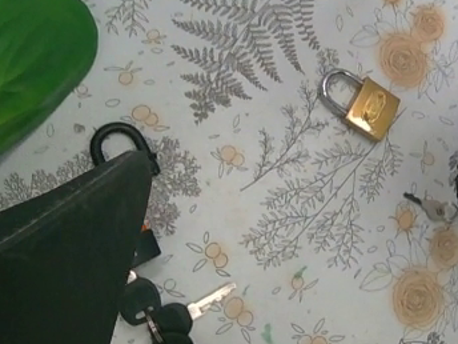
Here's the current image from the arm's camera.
Prompt: Which should a helper touch first if told to work through the objects from right to left in this photo, the black shackle or the small silver key at [432, 207]?
Response: the small silver key

Prompt: Someone meant to say 'the left one' of the brass padlock and the black shackle, as the camera sees them, but said 'the right one' by mistake. Which did they intend, the black shackle or the brass padlock?
Response: the black shackle

Prompt: Rotating the image by a full turn, which half holds the brass padlock, right or left?
Response: right

